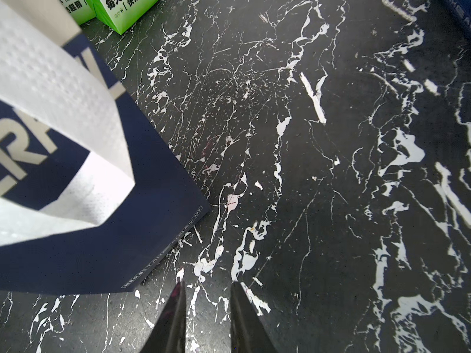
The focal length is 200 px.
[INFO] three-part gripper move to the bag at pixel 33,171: Left: 61 millimetres, up: 60 millimetres and back: 1 millimetre.
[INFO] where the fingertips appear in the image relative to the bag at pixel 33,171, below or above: Below.
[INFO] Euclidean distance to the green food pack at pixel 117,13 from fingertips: 449 millimetres.
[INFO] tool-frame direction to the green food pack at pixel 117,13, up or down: In gripper coordinates, pointing straight at the green food pack at pixel 117,13 requires the gripper to move up.
